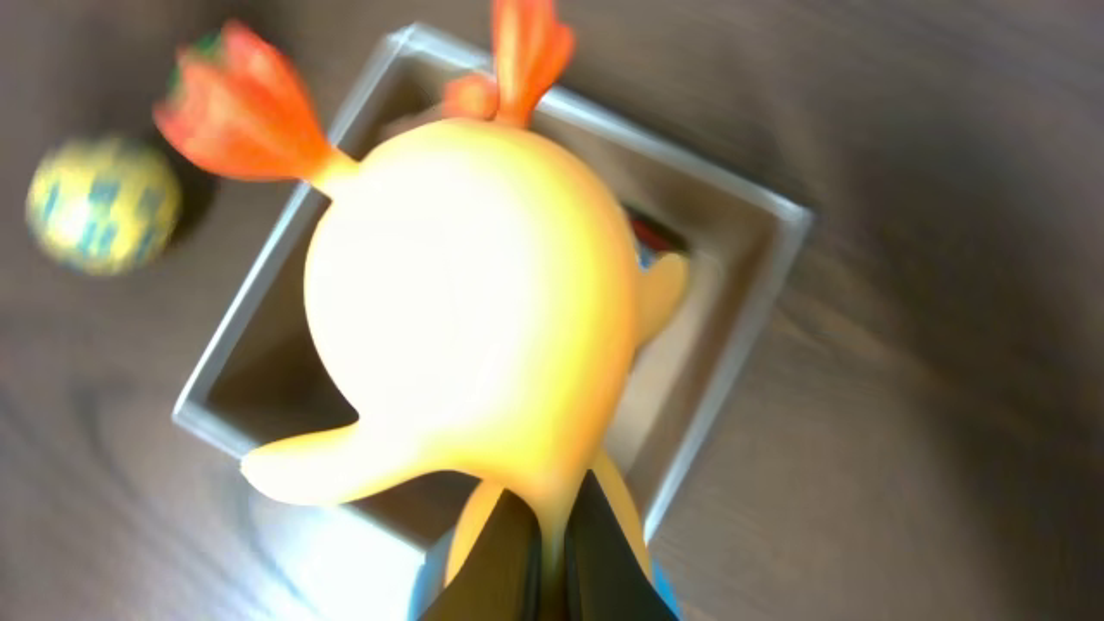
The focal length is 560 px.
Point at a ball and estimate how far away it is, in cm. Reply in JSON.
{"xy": [106, 188], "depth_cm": 28.5}
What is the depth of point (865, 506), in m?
0.30
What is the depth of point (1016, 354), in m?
0.30
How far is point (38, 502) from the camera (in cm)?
32.1
